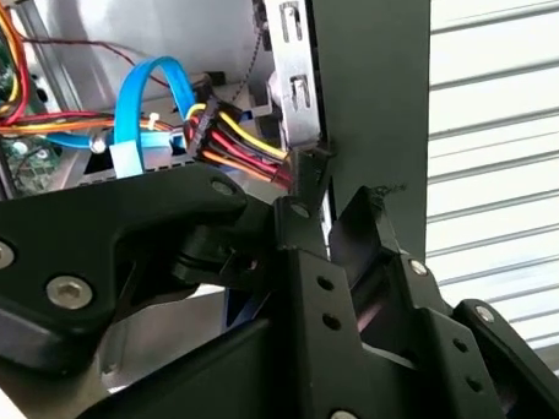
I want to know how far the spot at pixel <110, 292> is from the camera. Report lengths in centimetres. About 7.4 centimetres
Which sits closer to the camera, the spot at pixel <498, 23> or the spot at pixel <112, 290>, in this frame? The spot at pixel <112, 290>
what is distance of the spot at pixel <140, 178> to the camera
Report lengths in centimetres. About 10.2 centimetres
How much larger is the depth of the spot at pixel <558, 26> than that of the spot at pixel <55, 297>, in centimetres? About 26.4 centimetres
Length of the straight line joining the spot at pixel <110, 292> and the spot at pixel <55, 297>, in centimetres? About 0.8 centimetres
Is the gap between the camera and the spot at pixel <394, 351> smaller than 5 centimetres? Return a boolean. False
